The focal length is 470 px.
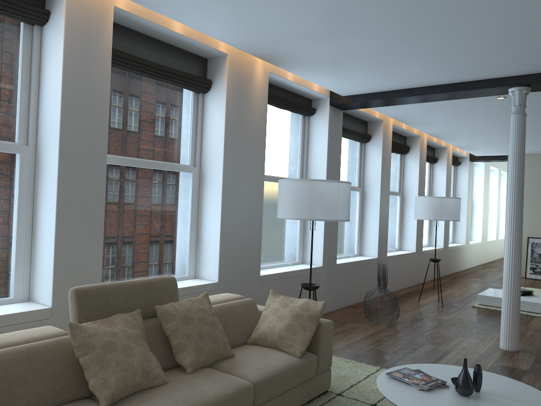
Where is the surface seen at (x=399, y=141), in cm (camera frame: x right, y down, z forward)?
(256, -122, 928)

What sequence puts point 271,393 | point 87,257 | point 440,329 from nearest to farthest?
point 271,393 → point 87,257 → point 440,329

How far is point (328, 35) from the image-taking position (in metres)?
4.12

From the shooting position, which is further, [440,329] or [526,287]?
[526,287]

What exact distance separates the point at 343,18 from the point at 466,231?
1010 cm

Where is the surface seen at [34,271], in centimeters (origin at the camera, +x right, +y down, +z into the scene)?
(-179, 52, 354)

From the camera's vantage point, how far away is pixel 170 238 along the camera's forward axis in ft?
15.4

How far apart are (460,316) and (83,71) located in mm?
5847

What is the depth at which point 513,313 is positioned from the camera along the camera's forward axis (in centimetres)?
512

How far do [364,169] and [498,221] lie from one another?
383 inches

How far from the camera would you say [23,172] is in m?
3.51

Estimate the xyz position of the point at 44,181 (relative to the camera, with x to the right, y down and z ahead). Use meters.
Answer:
(-1.69, -0.16, 3.49)

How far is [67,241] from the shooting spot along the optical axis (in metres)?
3.46

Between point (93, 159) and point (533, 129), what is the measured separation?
7.57 metres

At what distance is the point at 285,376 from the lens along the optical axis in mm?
3165

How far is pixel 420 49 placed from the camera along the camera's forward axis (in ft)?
14.4

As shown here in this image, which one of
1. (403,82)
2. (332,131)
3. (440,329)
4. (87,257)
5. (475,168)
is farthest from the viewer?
(475,168)

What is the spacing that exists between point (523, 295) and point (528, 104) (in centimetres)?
318

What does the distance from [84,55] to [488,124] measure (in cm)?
669

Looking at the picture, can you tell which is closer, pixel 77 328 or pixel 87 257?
pixel 77 328

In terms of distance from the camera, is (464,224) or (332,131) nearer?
(332,131)

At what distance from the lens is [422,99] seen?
5.91 m

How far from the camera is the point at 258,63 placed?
5179mm
